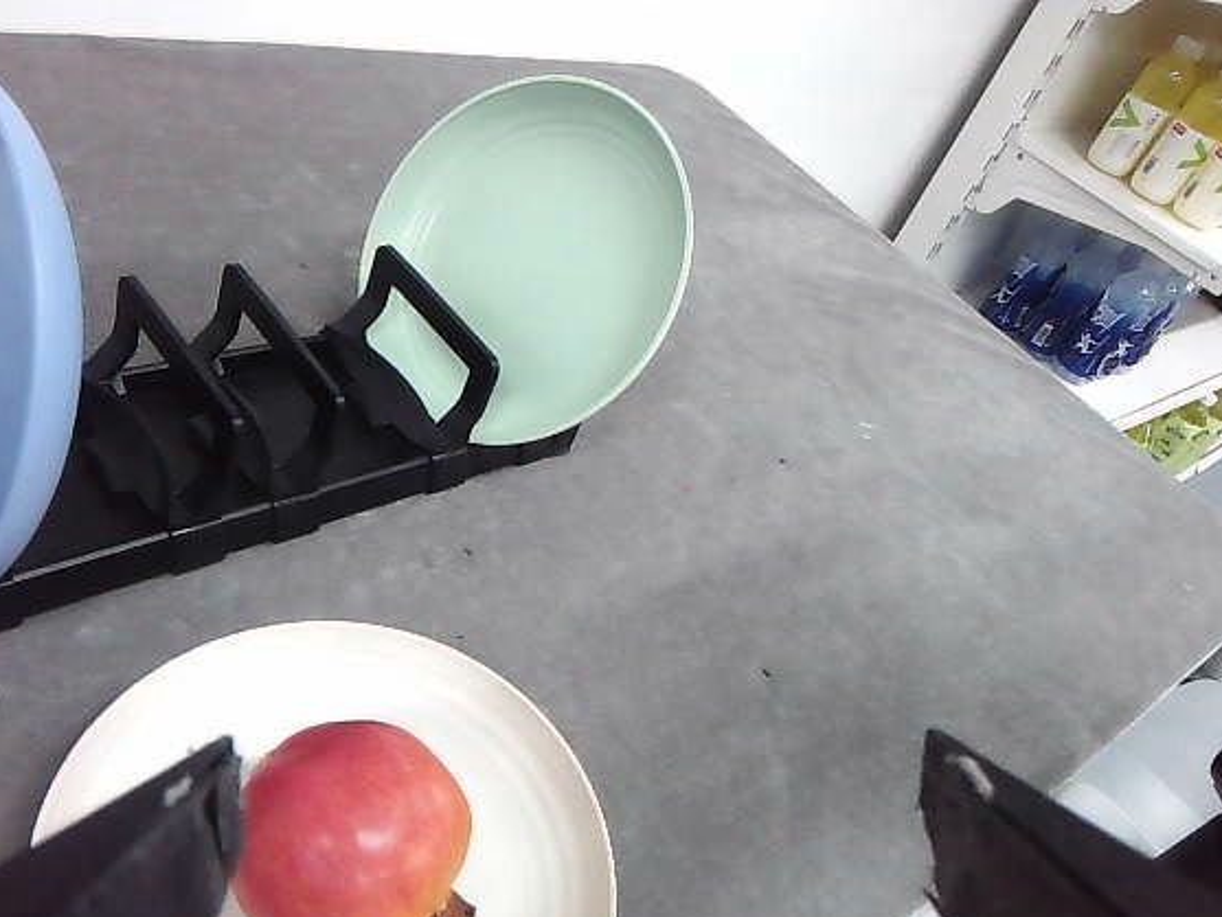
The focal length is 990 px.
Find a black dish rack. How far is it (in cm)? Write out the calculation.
Location: (308, 448)
Edge pixels: (128, 278), (217, 560)
Apparent size = √((217 − 128)² + (560 − 278)²) = 296 px
Real size ≈ 13.2 cm
Distance = focal length × real size ÷ apparent size = 990 × 13.2 ÷ 296 = 44.1 cm
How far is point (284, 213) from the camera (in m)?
0.664
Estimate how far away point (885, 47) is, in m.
1.342
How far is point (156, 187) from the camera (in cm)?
63.4
